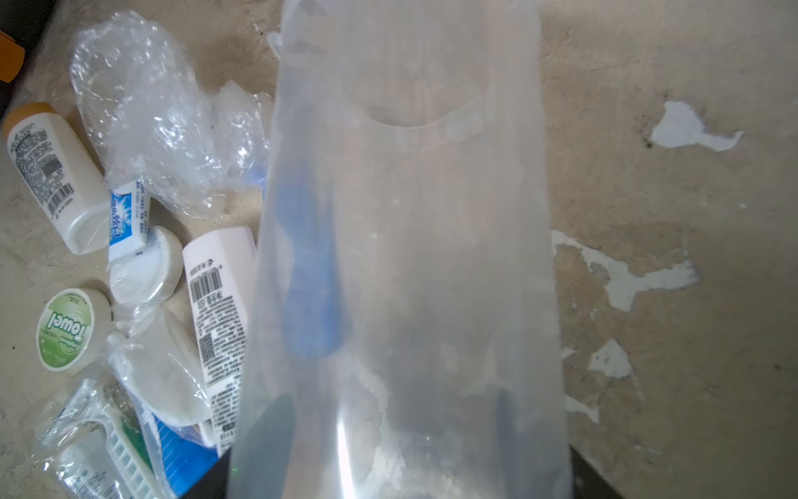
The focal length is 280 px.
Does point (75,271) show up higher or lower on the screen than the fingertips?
Point (75,271) is higher in the picture.

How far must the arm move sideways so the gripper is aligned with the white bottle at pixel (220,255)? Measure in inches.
Should be 3.4 in to the left.

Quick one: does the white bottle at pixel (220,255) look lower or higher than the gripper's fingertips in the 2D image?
The white bottle at pixel (220,255) is higher in the 2D image.

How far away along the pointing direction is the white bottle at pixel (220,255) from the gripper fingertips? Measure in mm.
57 mm or so.

